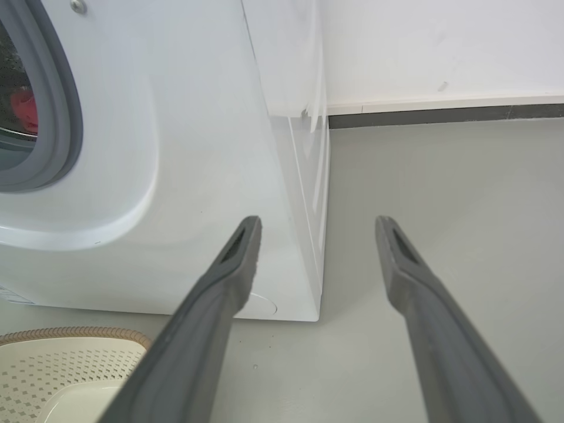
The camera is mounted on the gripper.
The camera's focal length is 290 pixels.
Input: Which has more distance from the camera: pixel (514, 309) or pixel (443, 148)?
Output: pixel (443, 148)
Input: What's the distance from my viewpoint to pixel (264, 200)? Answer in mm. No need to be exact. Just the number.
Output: 252
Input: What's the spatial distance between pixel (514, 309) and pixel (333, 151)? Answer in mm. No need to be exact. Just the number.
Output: 529
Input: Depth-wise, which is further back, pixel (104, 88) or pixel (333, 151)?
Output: pixel (333, 151)
